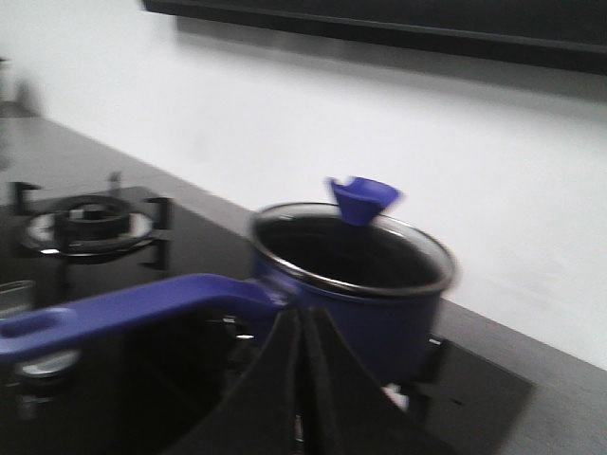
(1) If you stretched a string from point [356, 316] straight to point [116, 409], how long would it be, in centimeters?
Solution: The direct distance between point [356, 316] and point [116, 409] works out to 21.3 centimeters.
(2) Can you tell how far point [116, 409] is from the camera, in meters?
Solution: Point [116, 409] sits 0.373 meters from the camera.
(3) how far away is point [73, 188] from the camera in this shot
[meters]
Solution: Relative to the camera, point [73, 188] sits at a depth of 0.816 meters.
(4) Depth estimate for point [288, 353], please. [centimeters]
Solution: The camera sees point [288, 353] at a depth of 8.4 centimeters.
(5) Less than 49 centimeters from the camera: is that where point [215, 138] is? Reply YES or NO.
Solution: NO
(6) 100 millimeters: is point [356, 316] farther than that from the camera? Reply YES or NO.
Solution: YES
